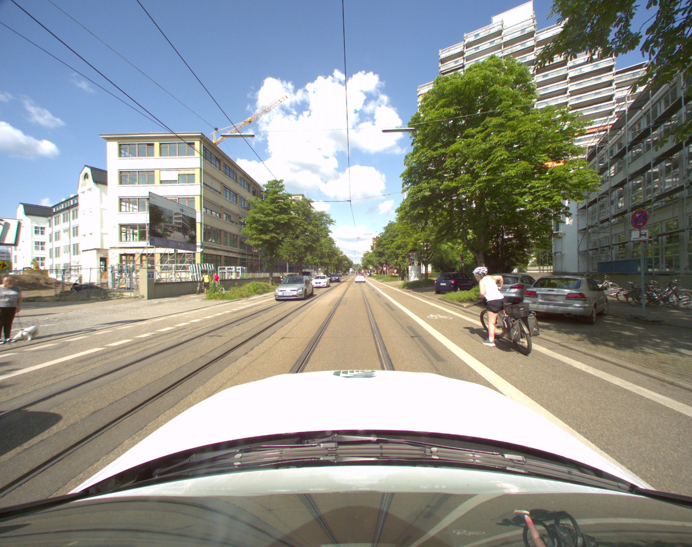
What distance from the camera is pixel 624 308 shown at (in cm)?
1058

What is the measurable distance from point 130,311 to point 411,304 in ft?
42.6

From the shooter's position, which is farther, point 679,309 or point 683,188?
point 683,188

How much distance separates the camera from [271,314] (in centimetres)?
971

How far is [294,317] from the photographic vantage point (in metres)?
8.90

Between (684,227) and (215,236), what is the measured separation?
51622 millimetres

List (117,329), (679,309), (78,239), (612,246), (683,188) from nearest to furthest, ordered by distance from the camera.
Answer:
(117,329), (679,309), (683,188), (612,246), (78,239)

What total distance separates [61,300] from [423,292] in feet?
77.4

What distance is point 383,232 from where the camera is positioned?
48301 mm

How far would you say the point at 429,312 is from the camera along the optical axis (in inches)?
388

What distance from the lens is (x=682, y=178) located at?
457 inches

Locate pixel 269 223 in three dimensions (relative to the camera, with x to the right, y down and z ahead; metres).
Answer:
(-7.61, -4.45, 24.24)

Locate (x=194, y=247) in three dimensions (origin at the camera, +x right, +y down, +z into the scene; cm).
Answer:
(-1302, -205, 2161)

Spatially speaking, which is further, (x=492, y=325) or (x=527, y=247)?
(x=527, y=247)

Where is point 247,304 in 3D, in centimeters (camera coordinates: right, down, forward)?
(-556, 171, 1401)

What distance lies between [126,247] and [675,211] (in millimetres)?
53896

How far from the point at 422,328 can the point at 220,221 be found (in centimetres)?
4285

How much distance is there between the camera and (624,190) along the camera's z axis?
59.3 ft

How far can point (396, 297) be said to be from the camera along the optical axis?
16444mm

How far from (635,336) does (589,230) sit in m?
24.9

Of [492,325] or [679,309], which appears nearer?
[492,325]

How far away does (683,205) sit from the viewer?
13.0 metres

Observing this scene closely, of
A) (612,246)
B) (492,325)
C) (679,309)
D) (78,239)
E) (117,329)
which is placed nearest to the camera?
(492,325)
